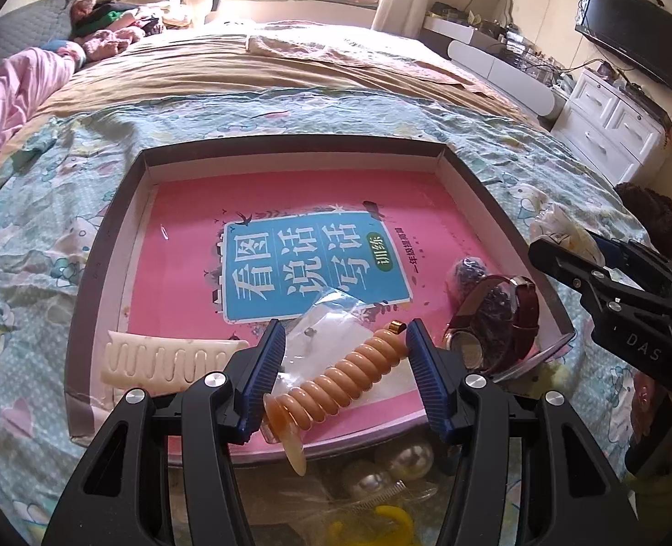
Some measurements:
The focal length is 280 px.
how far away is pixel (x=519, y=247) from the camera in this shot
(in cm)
19.3 cm.
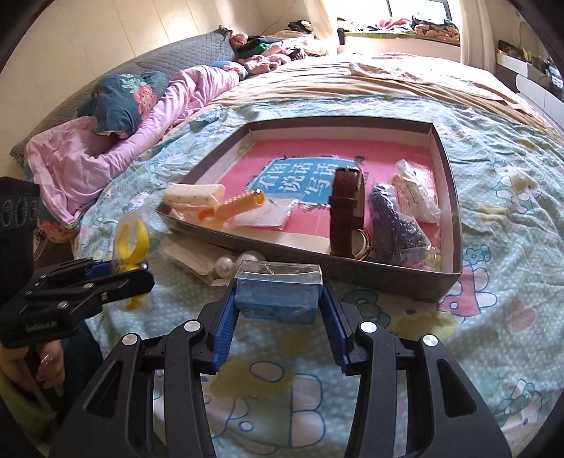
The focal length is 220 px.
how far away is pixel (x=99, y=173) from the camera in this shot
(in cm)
44.6 cm.
